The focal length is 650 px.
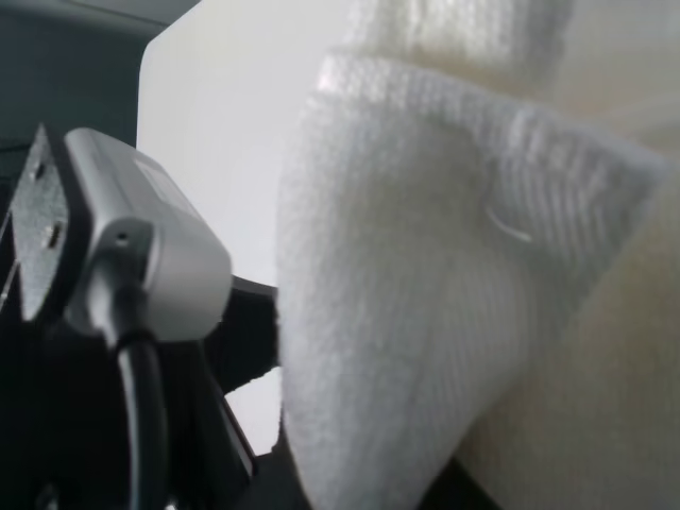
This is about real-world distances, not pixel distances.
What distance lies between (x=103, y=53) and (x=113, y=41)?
1.8 centimetres

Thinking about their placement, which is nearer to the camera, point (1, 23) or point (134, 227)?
point (134, 227)

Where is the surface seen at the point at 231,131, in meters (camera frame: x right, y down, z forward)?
(-0.081, -0.092, 0.472)

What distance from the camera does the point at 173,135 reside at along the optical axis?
581 millimetres

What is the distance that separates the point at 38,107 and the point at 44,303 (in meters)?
0.705

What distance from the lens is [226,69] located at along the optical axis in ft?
1.576

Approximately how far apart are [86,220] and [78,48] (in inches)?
27.55

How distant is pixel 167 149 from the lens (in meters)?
0.595

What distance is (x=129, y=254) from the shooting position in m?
0.121

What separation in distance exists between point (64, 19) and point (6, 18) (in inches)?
2.26

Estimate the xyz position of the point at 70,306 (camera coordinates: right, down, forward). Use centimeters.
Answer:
(-5.1, 0.9, 12.3)

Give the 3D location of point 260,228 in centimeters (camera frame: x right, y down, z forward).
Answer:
(-5.3, -1.9, 42.5)

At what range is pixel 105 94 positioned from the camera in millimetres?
769

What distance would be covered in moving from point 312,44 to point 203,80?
17.4 centimetres

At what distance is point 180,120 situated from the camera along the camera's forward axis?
568mm

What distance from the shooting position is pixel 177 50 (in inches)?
22.56

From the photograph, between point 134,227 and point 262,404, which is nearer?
point 134,227

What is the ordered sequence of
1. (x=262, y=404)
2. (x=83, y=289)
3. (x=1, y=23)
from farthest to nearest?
(x=1, y=23)
(x=262, y=404)
(x=83, y=289)

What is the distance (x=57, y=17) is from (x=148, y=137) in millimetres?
197

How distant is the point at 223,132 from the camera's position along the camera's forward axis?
484 mm

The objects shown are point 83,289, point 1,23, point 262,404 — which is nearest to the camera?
point 83,289

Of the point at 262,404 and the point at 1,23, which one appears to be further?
the point at 1,23

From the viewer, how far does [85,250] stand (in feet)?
0.402
